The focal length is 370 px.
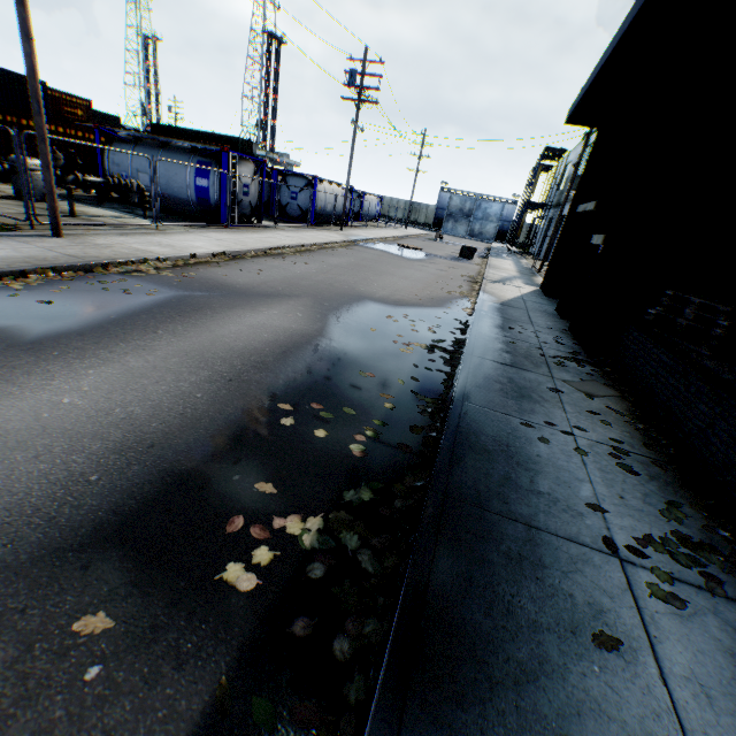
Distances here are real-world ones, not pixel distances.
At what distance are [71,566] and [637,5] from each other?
10098 millimetres

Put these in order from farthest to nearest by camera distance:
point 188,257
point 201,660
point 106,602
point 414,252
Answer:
point 414,252 > point 188,257 > point 106,602 > point 201,660

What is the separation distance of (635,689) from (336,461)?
247 centimetres

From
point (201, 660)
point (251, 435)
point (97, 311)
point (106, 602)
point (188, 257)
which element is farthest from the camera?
point (188, 257)

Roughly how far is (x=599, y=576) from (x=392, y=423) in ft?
7.67

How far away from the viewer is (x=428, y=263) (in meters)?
18.7

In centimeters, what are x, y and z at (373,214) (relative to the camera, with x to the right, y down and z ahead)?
(59, -1759, 4216)

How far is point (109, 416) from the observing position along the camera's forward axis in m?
3.54

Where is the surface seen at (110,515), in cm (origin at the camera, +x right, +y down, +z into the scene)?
(-180, 104, 258)

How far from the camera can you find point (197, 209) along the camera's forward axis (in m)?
16.6

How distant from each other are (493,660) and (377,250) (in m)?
20.0

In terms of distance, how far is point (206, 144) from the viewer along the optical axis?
27.4 meters

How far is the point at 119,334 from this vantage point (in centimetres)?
520

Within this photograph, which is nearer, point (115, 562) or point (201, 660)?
point (201, 660)

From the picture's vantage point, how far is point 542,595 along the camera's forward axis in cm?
239

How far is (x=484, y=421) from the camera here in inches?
171

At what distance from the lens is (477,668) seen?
75.8 inches

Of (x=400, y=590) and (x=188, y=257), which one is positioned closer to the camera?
(x=400, y=590)

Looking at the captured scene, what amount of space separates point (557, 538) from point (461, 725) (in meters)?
1.59

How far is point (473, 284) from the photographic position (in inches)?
589

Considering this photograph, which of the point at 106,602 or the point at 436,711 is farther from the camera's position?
the point at 106,602

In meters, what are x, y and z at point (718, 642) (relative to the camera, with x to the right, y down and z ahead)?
(2.19, 1.72, 2.30)

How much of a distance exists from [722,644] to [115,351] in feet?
20.6
